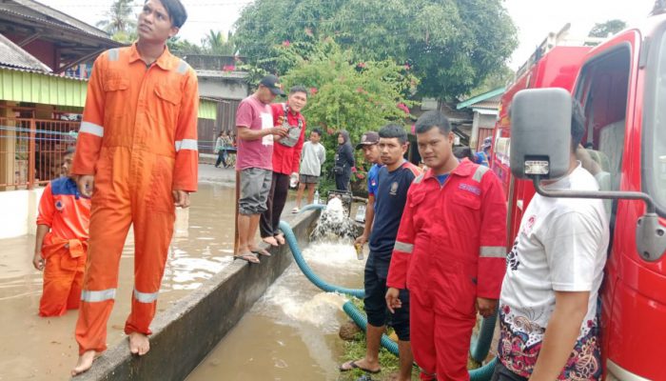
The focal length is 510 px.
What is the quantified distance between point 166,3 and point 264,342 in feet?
10.2

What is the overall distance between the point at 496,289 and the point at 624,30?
1.44m

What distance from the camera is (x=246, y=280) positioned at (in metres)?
5.37

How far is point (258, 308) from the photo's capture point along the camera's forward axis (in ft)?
18.8

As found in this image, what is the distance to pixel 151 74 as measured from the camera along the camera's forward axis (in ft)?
9.61

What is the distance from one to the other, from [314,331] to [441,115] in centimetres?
282

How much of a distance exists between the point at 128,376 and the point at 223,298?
1.67m

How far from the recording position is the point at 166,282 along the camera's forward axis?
6.15 metres

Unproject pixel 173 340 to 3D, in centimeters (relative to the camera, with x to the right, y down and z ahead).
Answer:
(-112, 106, 360)

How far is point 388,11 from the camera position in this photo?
17.9 meters

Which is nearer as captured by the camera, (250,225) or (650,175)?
(650,175)

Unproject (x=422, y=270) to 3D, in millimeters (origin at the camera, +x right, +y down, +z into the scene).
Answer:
(534, 472, 3025)

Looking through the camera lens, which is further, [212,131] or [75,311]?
[212,131]

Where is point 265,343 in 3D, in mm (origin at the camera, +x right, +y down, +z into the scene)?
(-624, 1419, 4738)

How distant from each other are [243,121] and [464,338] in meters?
3.13

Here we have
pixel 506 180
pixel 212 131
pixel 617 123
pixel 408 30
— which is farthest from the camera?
pixel 212 131

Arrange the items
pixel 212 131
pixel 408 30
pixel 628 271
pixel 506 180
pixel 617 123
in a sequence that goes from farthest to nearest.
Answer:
pixel 212 131 > pixel 408 30 > pixel 506 180 > pixel 617 123 > pixel 628 271

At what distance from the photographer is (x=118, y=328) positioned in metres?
4.77

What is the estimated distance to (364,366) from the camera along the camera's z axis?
4.08 metres

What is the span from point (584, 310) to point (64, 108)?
13.8m

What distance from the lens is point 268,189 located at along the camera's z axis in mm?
5434

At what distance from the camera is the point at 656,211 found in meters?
1.80

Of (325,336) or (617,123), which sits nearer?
(617,123)
